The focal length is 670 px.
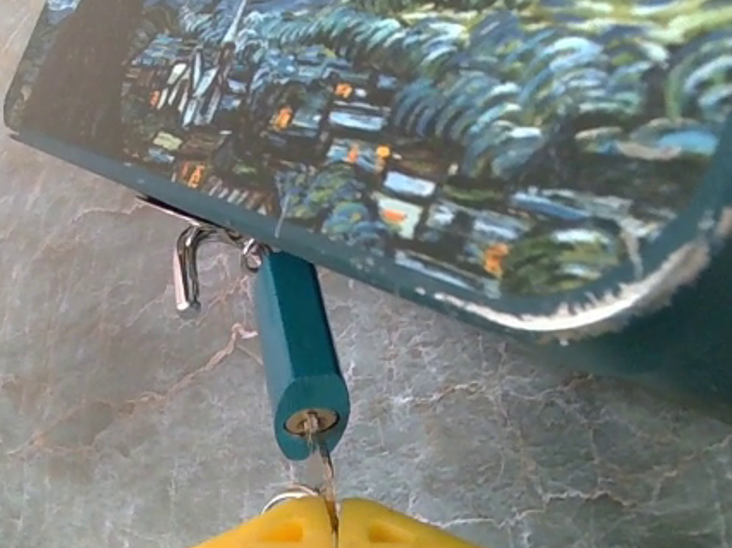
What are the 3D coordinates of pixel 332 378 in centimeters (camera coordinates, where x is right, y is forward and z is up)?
(-0.5, 9.2, -1.4)

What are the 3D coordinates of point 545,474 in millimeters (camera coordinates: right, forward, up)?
(33, 126, -37)

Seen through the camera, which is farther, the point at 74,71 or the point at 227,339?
the point at 227,339

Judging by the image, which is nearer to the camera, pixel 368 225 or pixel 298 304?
pixel 368 225

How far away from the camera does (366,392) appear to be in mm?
159

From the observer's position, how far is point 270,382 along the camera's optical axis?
0.313 ft

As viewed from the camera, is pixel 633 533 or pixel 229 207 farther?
pixel 633 533

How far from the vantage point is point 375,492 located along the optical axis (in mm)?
149

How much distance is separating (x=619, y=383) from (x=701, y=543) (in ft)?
0.093

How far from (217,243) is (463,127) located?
0.548 ft

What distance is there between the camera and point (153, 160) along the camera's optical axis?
0.103 m

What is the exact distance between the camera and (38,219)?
33.3 cm

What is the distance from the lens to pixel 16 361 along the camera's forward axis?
0.982ft

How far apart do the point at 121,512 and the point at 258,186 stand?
16.8 centimetres

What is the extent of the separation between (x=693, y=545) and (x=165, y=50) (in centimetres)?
11.7

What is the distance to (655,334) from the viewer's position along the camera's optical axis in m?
0.050

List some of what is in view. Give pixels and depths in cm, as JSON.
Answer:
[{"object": "key", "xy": [329, 474], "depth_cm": 10.0}, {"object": "padlock", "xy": [296, 346], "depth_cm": 9.3}]

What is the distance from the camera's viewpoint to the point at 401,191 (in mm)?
66
